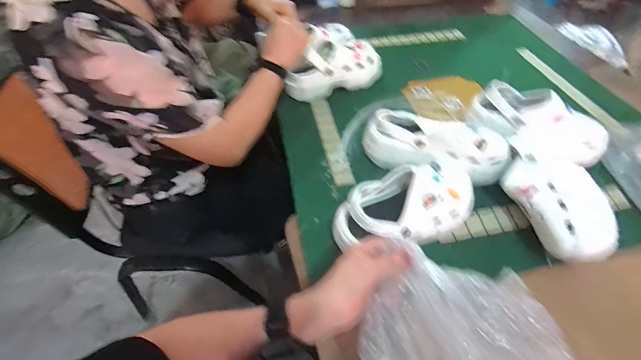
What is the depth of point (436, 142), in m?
0.553
